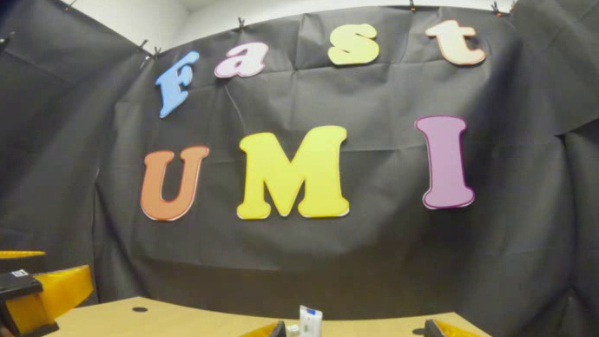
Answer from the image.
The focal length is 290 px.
Would you say pixel (556, 47) sits under 300 mm away from the camera?
[a] Yes
[b] No
[b]
Depth of the white upright toothpaste tube @ (310, 332) from the viewer?
[a] 172 mm
[b] 600 mm
[c] 321 mm
[c]
Which has the lower depth value, pixel (236, 120) or pixel (379, 324)?
[a] pixel (379, 324)
[b] pixel (236, 120)
[a]
Between pixel (412, 123) and pixel (516, 255), which is nearer the lens?
[a] pixel (516, 255)
[b] pixel (412, 123)
[a]
Note to self: check how much farther pixel (203, 20) is from the camera than pixel (506, 332).
[a] 4338 mm
[b] 1133 mm
[c] 2217 mm
[b]
How far is it from the white upright toothpaste tube @ (310, 332) over to pixel (203, 20)?
[a] 2092 mm
[b] 4535 mm
[c] 3080 mm
[d] 6677 mm
[a]
How far is pixel (506, 332) from pixel (379, 324)?
[a] 181 mm
[b] 398 mm
[b]
